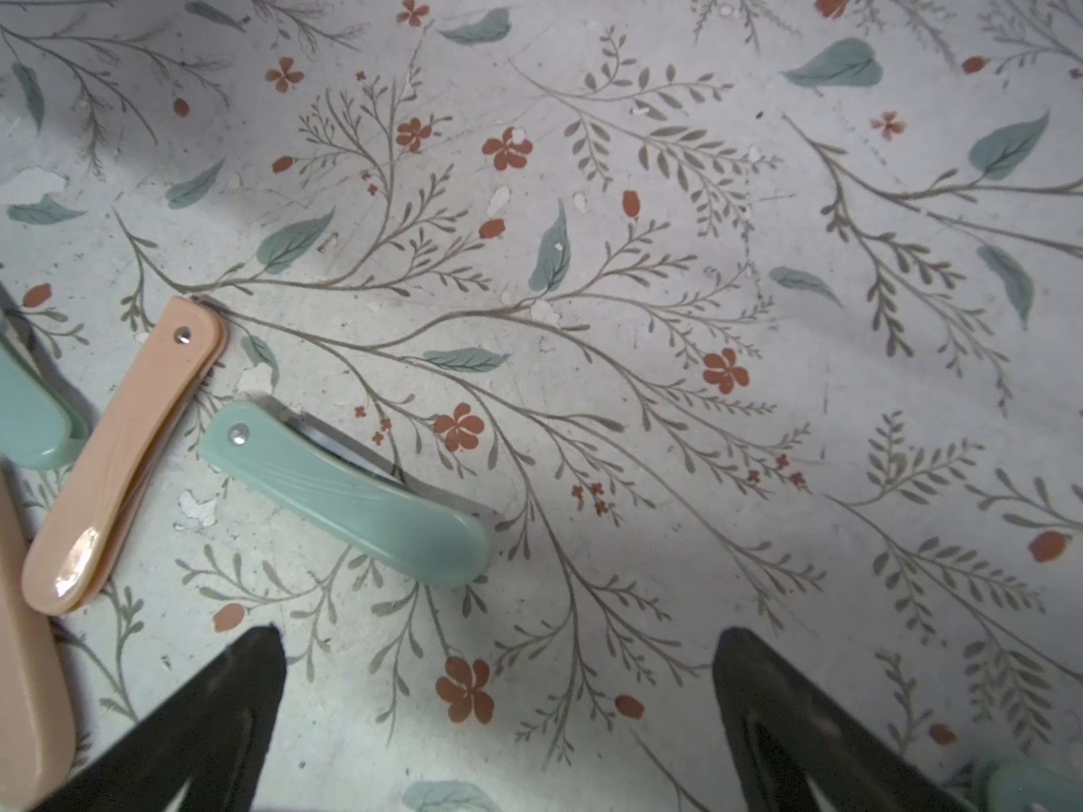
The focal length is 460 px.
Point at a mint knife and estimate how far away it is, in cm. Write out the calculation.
Position in the image: (347, 491)
Edges: (209, 427), (483, 569)
Size in pixels = √((483 - 209)² + (569 - 427)²) = 309 px
Real size ≈ 9.9 cm
Distance = focal length × real size / size in pixels = 460 × 9.9 / 309 = 14.7 cm
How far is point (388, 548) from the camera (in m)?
0.138
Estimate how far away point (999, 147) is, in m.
0.157
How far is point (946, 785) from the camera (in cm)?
12.7
